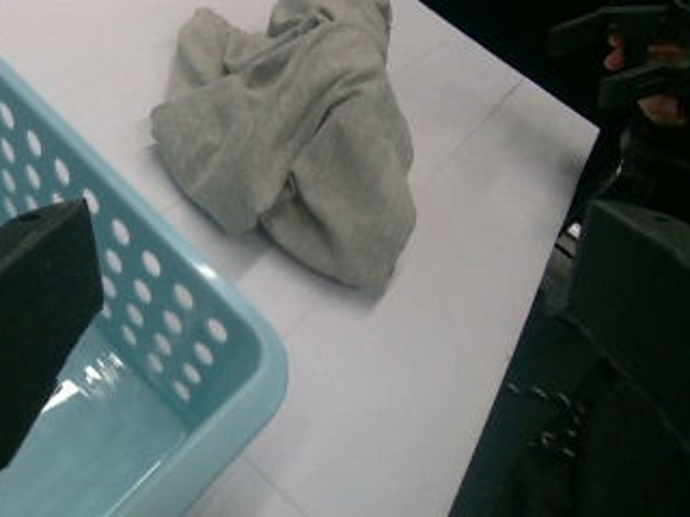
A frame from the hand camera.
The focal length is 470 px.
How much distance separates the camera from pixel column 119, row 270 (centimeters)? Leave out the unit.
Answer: 15.2
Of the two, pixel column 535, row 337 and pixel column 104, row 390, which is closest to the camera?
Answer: pixel column 104, row 390
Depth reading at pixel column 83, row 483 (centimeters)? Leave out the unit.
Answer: 15.4
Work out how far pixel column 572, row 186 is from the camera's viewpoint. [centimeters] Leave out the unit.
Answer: 46.4
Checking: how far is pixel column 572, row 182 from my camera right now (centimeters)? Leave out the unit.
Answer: 46.9
